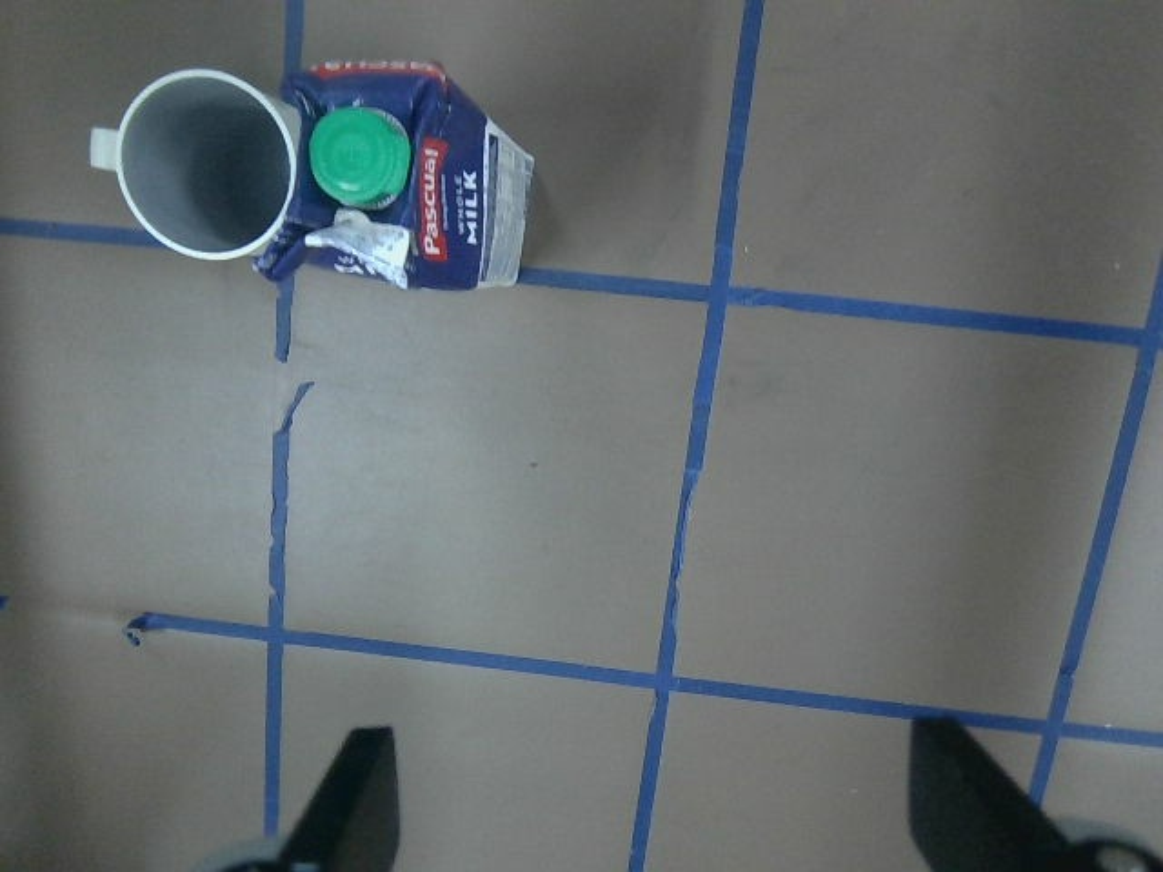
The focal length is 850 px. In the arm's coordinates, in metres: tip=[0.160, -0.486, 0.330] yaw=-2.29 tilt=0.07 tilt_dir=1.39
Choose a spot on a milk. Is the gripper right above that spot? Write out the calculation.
Milk: at (402, 202)
Going straight down, the gripper lands at: (643, 450)
Gap right in the picture: about -0.078 m
Gap up in the picture: about 0.118 m
Picture right, in the arm's axes = (cos(yaw), sin(yaw)) = (cos(-2.29), sin(-2.29)) = (-0.659, -0.752)
Picture up, in the arm's axes = (-sin(yaw), cos(yaw)) = (0.752, -0.659)
Move = gap right * picture right + gap up * picture up = -0.078 * (-0.659, -0.752) + 0.118 * (0.752, -0.659) = (0.140, -0.019) m
Goal = tip + move = (0.160, -0.486) + (0.140, -0.019) = (0.300, -0.505) m
Distance to move = sqrt(0.140^2 + (-0.019)^2) = 0.141 m
Lined up (within 0.02 m)? 0.141 >= 0.02, so no
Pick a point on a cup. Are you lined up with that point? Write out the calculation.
Cup: at (209, 164)
Going straight down, the gripper lands at: (643, 450)
Gap right in the picture: about -0.229 m
Gap up in the picture: about 0.163 m
Picture right, in the arm's axes = (cos(yaw), sin(yaw)) = (cos(-2.29), sin(-2.29)) = (-0.659, -0.752)
Picture up, in the arm's axes = (-sin(yaw), cos(yaw)) = (0.752, -0.659)
Move = gap right * picture right + gap up * picture up = -0.229 * (-0.659, -0.752) + 0.163 * (0.752, -0.659) = (0.273, 0.065) m
Goal = tip + move = (0.160, -0.486) + (0.273, 0.065) = (0.433, -0.421) m
Distance to move = sqrt(0.273^2 + 0.065^2) = 0.281 m
Lined up (within 0.02 m)? 0.281 >= 0.02, so no
